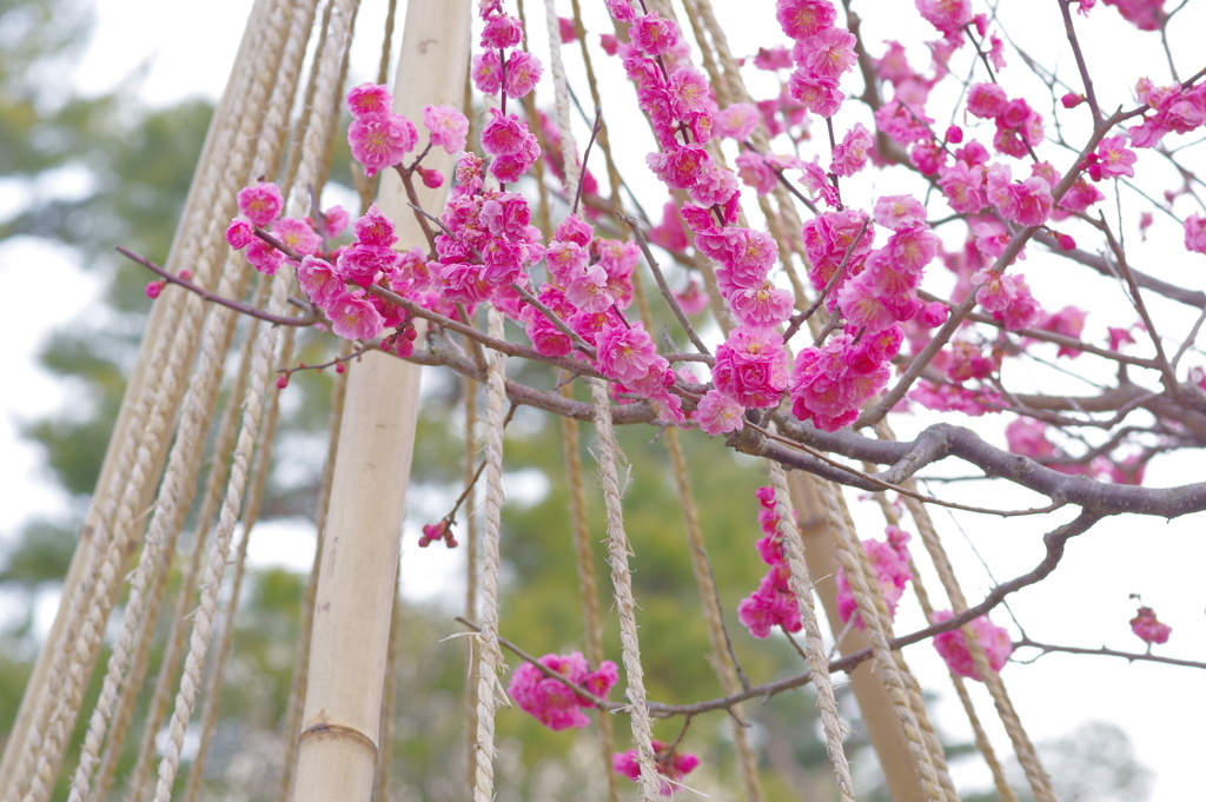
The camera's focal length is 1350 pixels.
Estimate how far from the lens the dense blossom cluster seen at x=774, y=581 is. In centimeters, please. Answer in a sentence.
The distance between the lens and the dense blossom cluster seen at x=774, y=581 is 73.0 cm.
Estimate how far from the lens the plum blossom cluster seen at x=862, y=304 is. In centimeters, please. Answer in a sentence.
The distance between the lens and the plum blossom cluster seen at x=862, y=304 is 52.0 cm.
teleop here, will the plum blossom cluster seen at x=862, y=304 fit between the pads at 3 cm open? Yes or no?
No
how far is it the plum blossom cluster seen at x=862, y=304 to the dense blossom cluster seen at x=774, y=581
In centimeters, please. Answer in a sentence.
The distance from the plum blossom cluster seen at x=862, y=304 to the dense blossom cluster seen at x=774, y=581 is 24.9 cm.
